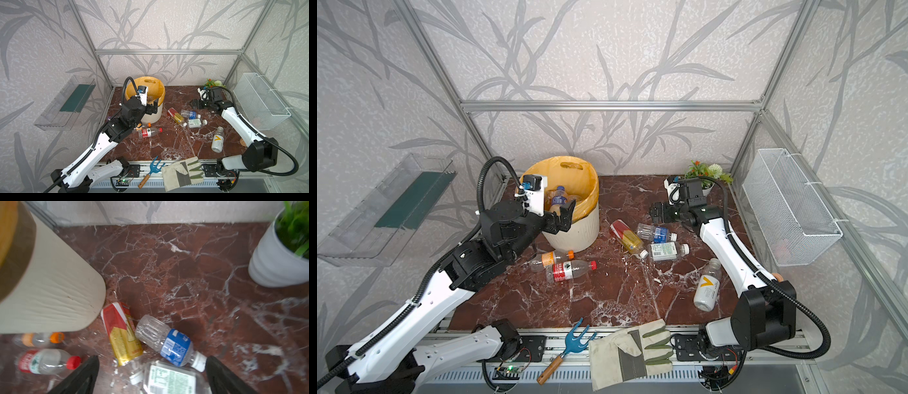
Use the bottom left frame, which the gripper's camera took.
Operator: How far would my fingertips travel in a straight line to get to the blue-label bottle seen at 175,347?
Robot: 14.3 cm
